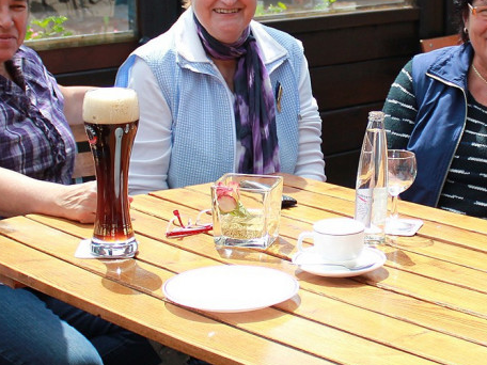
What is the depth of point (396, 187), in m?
2.27
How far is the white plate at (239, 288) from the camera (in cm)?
195.7
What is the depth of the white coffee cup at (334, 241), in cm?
206.6
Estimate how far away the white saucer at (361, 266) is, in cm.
208.0
